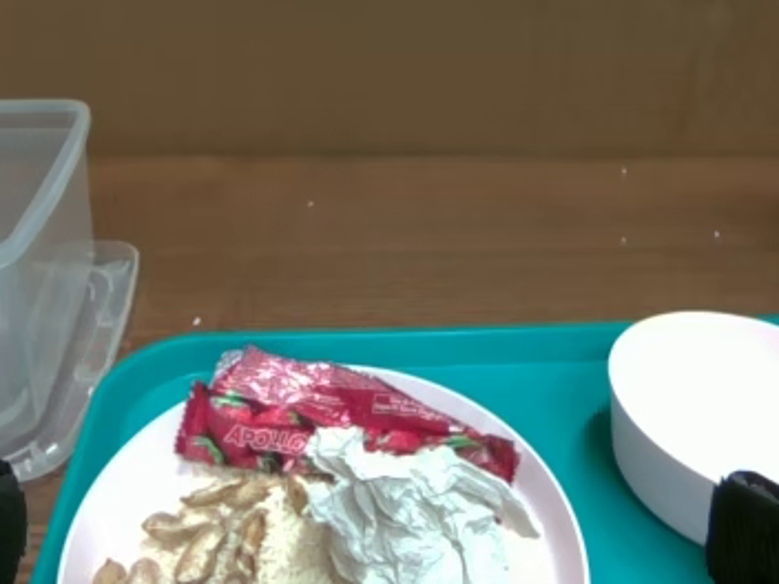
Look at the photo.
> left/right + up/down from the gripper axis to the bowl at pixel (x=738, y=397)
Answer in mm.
In the tool frame, pointing the fingers straight at the bowl at pixel (x=738, y=397) calls for a shift of 175 mm to the right and 142 mm down.
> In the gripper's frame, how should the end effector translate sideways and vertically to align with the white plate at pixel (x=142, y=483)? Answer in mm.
Go 93 mm to the left and 143 mm down.
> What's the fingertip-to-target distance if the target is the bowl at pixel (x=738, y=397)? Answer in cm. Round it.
About 30 cm.
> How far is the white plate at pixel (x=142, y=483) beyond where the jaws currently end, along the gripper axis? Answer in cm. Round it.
15 cm or so.
